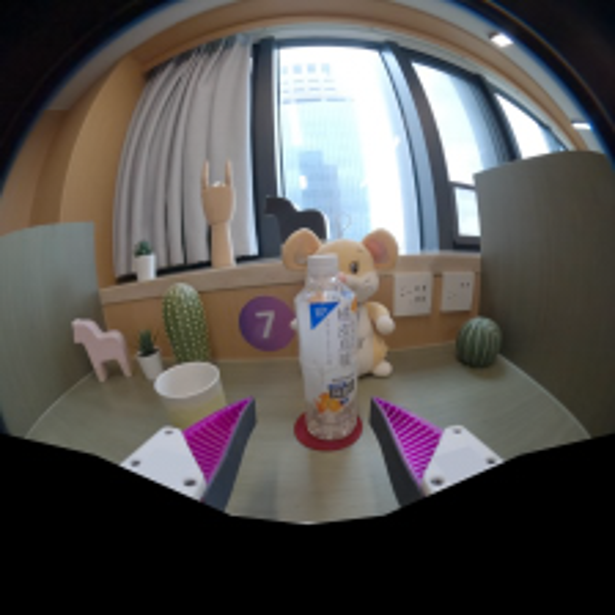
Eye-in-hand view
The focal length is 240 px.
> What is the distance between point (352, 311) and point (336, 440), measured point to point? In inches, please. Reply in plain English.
Estimated: 6.4 inches.
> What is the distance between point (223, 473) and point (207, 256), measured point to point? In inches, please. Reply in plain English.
Estimated: 30.3 inches.
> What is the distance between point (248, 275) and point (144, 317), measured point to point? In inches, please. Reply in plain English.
Estimated: 12.0 inches.
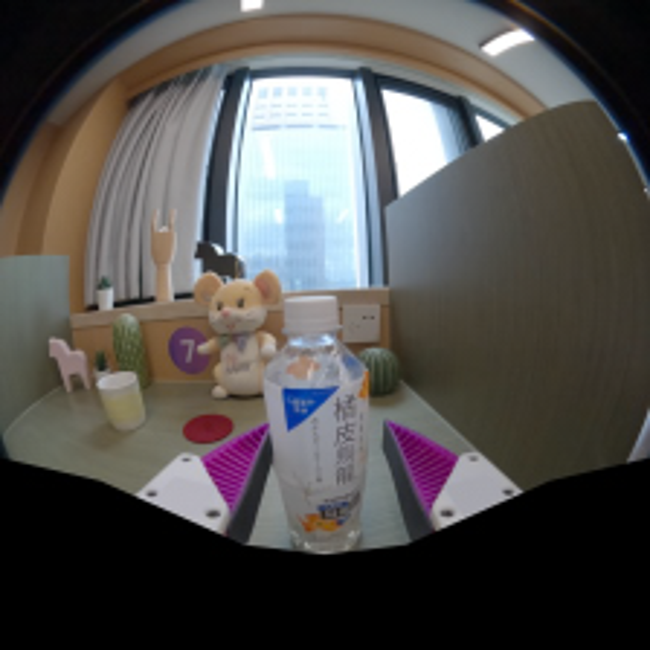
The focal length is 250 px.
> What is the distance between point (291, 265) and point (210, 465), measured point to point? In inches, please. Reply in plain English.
Estimated: 46.0 inches.
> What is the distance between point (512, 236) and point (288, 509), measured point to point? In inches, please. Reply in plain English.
Estimated: 12.4 inches.
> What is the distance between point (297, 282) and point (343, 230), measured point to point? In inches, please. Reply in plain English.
Estimated: 13.9 inches.
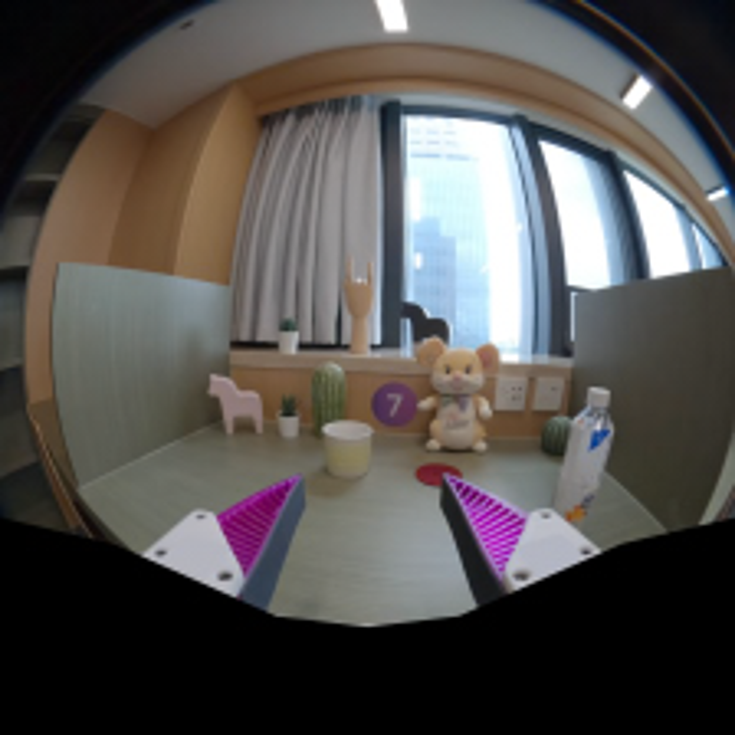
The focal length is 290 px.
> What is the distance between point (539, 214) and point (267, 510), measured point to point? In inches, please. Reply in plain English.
Estimated: 60.3 inches.
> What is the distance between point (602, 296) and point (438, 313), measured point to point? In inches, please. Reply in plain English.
Estimated: 34.9 inches.
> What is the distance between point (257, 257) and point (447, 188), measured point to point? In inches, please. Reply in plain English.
Estimated: 39.4 inches.
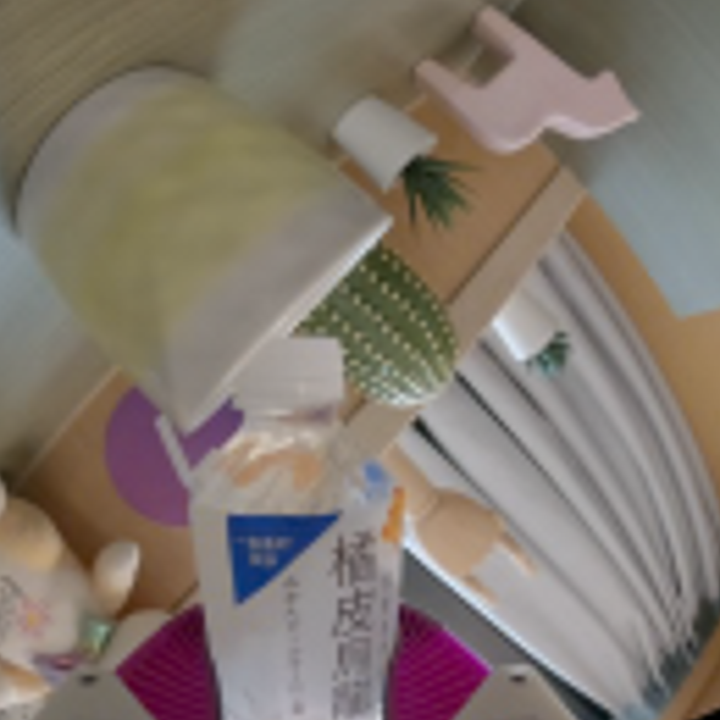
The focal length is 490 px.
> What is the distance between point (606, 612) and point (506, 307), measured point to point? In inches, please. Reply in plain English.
Estimated: 31.5 inches.
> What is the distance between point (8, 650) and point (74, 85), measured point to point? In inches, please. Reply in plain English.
Estimated: 11.7 inches.
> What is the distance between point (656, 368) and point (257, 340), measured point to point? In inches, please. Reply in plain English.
Estimated: 43.0 inches.
